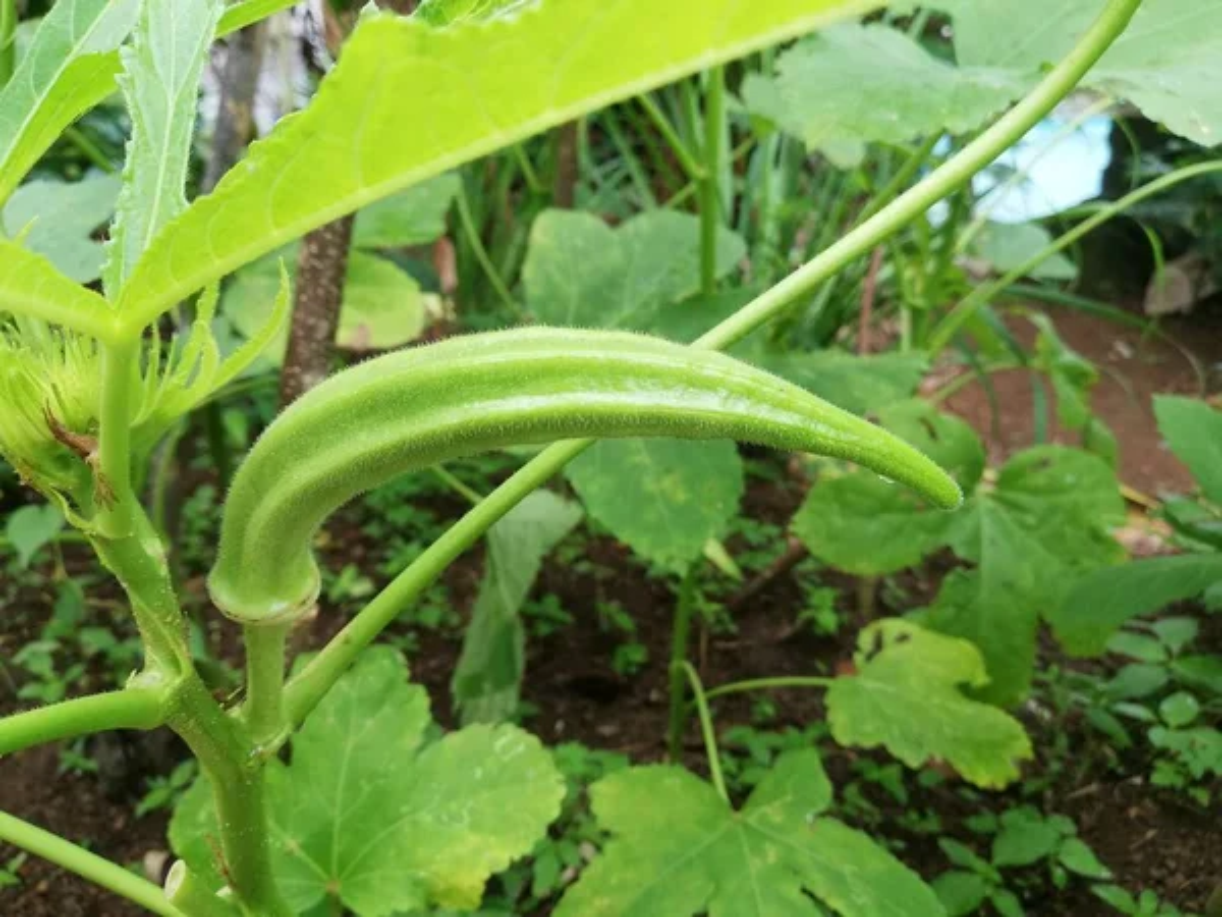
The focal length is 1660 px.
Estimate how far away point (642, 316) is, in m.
0.73
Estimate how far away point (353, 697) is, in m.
0.61
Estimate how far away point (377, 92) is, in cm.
34.2
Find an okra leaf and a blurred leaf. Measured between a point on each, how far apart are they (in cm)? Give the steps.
Okra leaf: pixel (1027, 557), depth ≈ 69.6 cm
Blurred leaf: pixel (504, 604), depth ≈ 71.1 cm
Offset across the image ≈ 22.2 cm
Depth offset = 71.1 − 69.6 = 1.5 cm
Distance = √(offset across the image² + depth offset²) = √(22.2² + 1.5²) = 22.3 cm
